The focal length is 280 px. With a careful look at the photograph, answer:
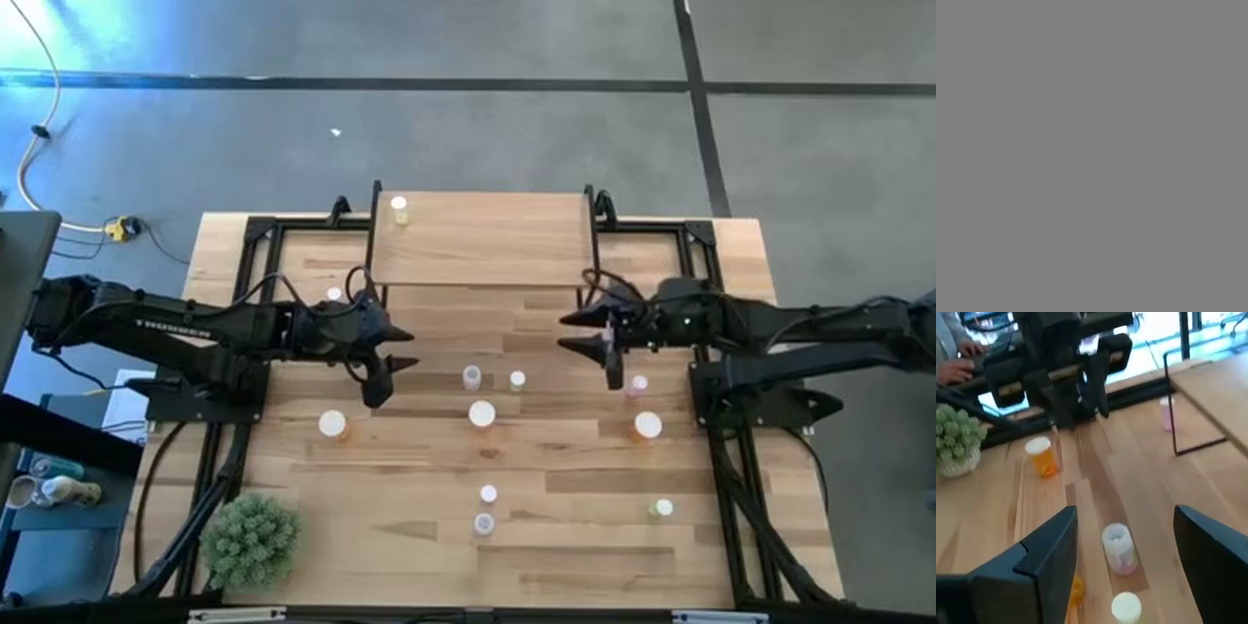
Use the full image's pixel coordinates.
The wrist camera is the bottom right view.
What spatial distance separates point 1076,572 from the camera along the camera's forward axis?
360mm

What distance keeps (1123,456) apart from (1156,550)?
0.715 ft

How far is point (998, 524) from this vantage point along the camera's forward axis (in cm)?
46.9

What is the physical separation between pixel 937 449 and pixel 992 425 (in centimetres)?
19.3

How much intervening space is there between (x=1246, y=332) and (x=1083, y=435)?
11.367 feet

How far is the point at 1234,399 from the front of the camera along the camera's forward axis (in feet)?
1.012

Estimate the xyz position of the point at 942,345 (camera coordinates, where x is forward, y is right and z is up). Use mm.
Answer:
(1088, -570, 469)

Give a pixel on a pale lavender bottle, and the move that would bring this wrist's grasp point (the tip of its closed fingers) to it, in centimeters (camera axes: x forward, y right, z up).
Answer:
(1117, 548), offset (20.0, 1.3, -7.0)

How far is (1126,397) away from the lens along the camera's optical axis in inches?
27.04

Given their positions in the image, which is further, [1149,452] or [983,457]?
[983,457]

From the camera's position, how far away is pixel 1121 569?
33.3cm

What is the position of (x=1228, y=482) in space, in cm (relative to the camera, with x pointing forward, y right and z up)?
(41.0, 20.5, -2.1)

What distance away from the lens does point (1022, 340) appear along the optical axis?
1.081ft

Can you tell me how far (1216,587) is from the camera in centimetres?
7.3

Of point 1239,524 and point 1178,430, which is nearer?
point 1239,524

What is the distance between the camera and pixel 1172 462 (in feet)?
1.570

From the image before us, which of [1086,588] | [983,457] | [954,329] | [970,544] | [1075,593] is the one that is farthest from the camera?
[954,329]

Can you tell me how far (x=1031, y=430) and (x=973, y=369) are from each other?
45.8 centimetres
